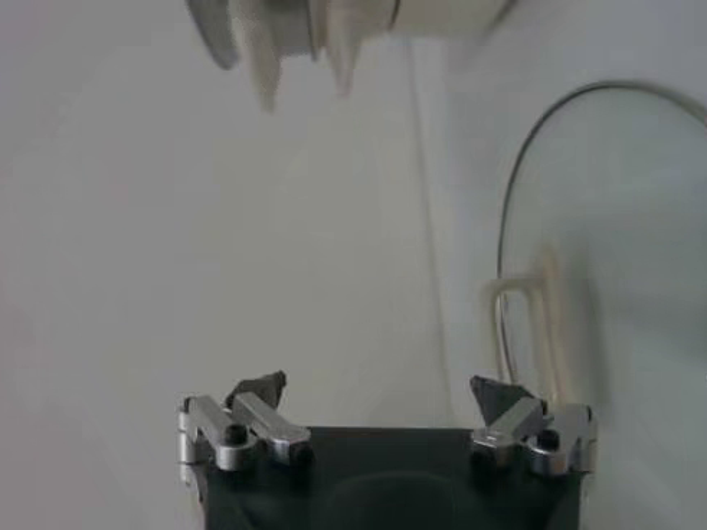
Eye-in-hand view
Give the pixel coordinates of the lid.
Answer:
661,288
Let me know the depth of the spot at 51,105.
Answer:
Roughly 0.670 m.
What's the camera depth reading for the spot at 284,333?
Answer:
Roughly 0.679 m.
